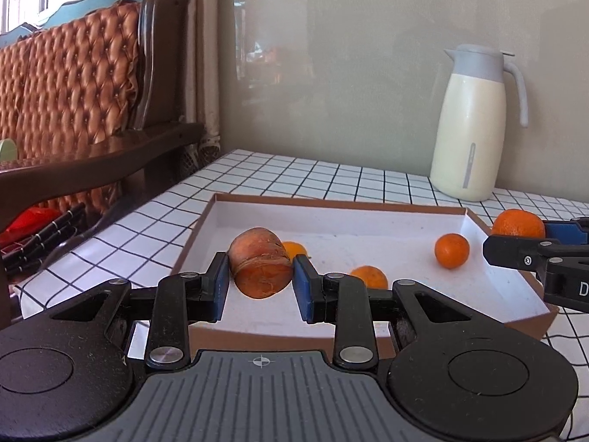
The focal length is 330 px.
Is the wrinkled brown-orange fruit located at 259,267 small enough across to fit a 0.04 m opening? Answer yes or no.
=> yes
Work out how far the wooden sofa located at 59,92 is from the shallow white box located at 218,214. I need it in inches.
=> 22.8 in
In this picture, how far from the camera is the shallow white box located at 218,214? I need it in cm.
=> 38.9 cm or so.
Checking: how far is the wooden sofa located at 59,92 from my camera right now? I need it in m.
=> About 0.659 m from the camera.
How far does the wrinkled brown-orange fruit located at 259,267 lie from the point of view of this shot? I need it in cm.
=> 13.4 cm or so.
